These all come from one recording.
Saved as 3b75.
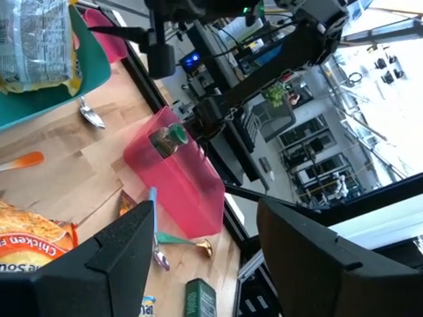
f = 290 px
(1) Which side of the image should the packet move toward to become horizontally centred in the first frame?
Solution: Right.
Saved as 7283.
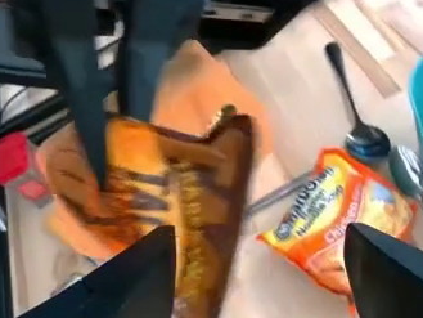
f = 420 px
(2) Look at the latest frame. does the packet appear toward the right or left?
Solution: Right.
